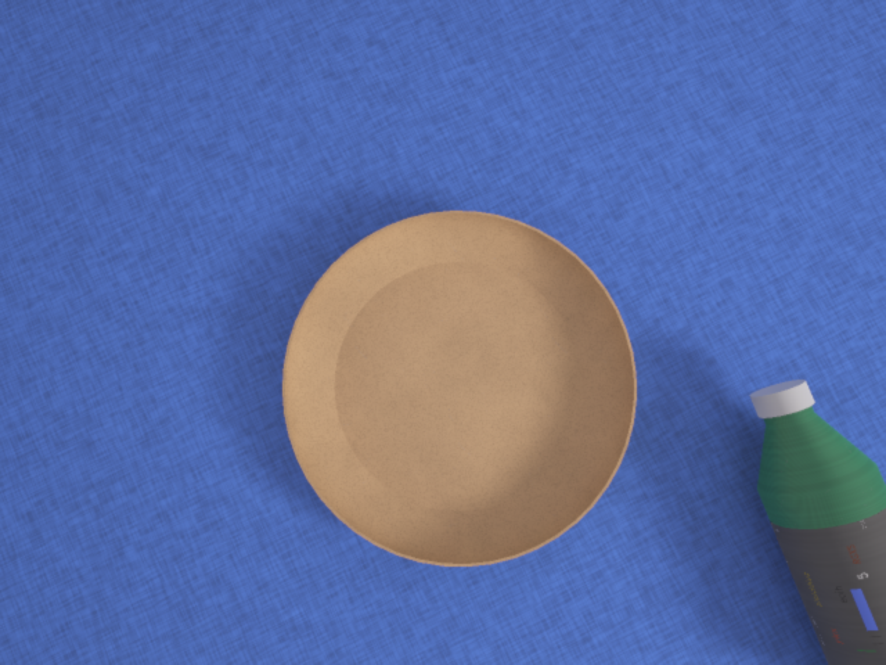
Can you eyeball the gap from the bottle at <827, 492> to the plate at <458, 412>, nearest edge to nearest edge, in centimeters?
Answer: 6.7
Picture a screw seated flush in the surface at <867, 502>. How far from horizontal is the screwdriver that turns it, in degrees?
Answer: 82
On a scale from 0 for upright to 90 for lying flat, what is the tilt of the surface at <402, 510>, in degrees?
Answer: 62
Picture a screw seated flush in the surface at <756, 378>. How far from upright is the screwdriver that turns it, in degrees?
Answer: 0
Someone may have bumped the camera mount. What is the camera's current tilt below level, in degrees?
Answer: 84
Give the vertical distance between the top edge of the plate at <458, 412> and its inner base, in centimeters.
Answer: 2.5
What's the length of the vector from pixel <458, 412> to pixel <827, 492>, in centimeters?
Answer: 20.4
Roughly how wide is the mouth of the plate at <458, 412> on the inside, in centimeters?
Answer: 20.7
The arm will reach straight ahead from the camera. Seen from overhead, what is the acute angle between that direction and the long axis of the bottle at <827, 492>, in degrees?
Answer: 20
